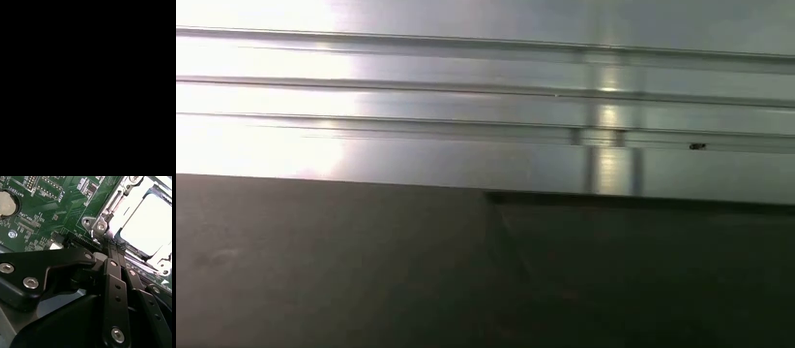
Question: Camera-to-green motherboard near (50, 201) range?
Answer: 146 millimetres

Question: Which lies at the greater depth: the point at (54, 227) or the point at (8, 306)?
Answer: the point at (54, 227)

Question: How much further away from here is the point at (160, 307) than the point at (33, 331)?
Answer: 42 millimetres

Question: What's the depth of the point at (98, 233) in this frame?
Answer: 152 millimetres

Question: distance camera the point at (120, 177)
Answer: 133 millimetres

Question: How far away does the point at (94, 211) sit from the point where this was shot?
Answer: 147 millimetres

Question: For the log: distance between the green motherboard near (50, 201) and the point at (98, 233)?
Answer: 48 millimetres

